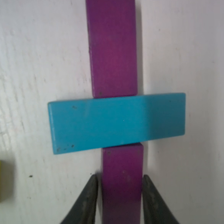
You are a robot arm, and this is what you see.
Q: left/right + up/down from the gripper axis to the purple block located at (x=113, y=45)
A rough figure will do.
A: 0 inches to the left and 3 inches up.
